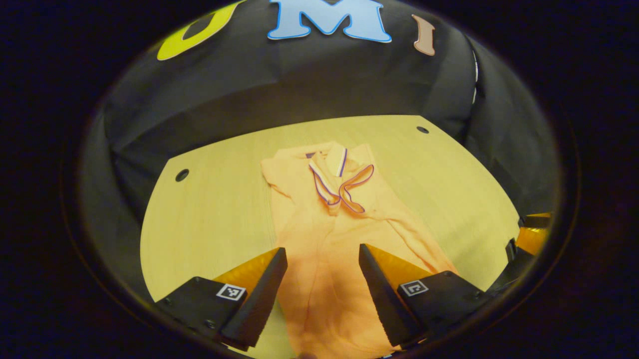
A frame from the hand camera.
- range offset the wooden table located at <209, 209> behind the orange shirt located at <330, 234>: 65 mm
- the spot at pixel <238, 248> observed depth: 234 mm
- the spot at pixel <436, 143> z-depth: 428 mm
